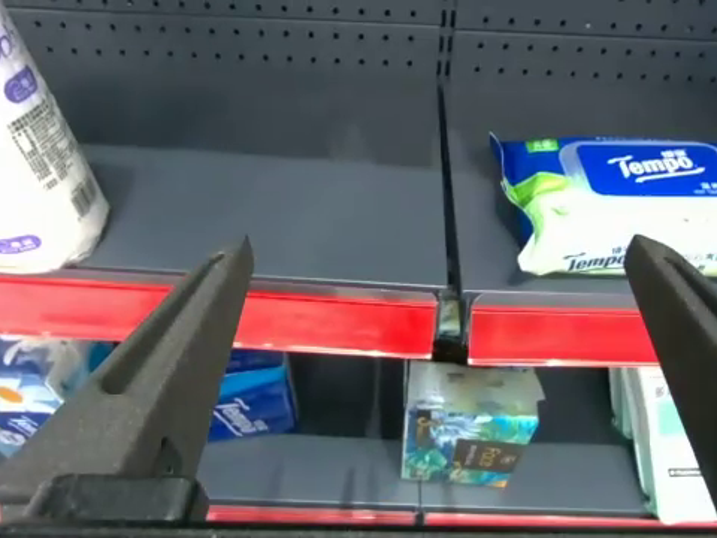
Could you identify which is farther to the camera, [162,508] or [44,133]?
[44,133]

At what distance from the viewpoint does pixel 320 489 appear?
609mm

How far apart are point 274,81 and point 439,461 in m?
0.44

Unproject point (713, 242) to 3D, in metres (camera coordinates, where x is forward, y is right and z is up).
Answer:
(0.260, 0.200, 0.015)

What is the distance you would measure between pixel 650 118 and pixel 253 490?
596mm

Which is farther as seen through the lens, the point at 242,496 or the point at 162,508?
the point at 242,496

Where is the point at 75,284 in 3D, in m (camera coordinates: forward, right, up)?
(0.308, -0.168, -0.009)

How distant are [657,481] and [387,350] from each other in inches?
18.87

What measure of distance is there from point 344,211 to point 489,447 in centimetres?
31.4

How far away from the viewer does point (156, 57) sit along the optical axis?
50.6 cm

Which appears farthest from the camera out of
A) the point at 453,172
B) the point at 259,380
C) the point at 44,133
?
the point at 259,380

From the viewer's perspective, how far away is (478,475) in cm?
56.7

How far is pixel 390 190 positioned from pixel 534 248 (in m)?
0.12

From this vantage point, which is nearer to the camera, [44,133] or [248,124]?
[44,133]

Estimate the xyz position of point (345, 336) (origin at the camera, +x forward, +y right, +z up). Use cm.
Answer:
(29.2, -0.6, -4.0)

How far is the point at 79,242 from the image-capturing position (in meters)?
0.31

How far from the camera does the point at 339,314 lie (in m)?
0.29

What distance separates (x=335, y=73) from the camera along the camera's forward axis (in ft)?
1.62

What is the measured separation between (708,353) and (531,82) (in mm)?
454

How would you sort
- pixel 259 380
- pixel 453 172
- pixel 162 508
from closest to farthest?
1. pixel 162 508
2. pixel 453 172
3. pixel 259 380

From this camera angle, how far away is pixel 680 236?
0.860 feet

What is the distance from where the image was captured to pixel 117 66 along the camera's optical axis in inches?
20.25

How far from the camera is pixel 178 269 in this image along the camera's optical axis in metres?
0.31
